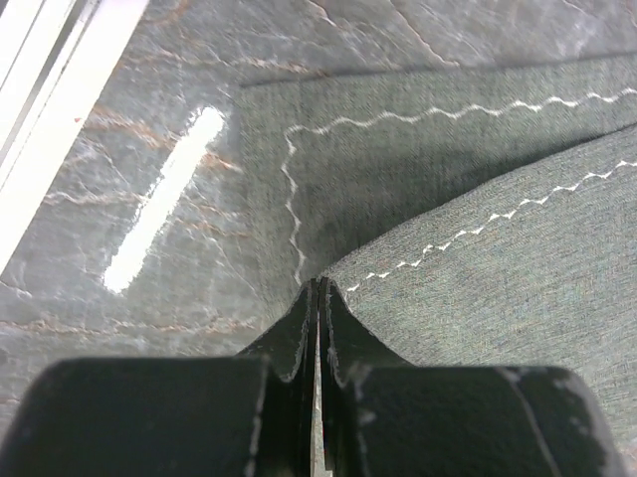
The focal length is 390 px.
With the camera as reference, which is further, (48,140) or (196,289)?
(196,289)

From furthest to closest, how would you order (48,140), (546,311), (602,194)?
(546,311)
(602,194)
(48,140)

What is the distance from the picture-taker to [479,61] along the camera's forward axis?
0.625 ft

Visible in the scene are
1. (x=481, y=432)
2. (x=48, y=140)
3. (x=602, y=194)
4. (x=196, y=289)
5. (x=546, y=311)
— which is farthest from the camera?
(x=546, y=311)

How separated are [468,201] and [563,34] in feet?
0.309

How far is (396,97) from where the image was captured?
0.621 ft

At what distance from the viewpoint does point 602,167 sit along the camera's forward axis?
222mm

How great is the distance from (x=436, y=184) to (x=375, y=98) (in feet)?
0.183

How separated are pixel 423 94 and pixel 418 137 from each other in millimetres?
21

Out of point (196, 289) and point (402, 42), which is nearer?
point (402, 42)

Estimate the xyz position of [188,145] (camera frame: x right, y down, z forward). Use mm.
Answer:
(-63, -44, 180)

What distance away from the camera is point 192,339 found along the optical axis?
0.213 m

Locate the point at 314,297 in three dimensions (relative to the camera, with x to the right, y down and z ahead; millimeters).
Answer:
(-3, 18, 124)

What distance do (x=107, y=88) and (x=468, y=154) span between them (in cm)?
17.5

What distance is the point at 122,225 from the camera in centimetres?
18.6

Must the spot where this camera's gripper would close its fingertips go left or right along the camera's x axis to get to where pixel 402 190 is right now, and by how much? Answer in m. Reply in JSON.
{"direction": "right", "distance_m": 0.043}

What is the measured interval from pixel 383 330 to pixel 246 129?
0.136 metres

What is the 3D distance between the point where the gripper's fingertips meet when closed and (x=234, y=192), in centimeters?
7.2

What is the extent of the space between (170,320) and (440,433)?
0.655ft

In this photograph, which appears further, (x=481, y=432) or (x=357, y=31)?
(x=357, y=31)

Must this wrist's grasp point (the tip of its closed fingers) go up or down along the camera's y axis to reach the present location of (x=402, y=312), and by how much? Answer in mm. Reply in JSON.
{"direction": "down", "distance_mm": 24}

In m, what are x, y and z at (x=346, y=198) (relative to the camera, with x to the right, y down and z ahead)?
(0.012, -0.022, 0.202)

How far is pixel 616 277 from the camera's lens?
0.263 m

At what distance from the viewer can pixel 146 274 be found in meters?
0.196

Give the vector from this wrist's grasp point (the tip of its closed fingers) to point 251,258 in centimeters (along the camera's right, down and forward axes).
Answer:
(-3.6, -0.9, 5.4)

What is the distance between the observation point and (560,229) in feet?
0.780

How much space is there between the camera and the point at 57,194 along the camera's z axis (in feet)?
0.579
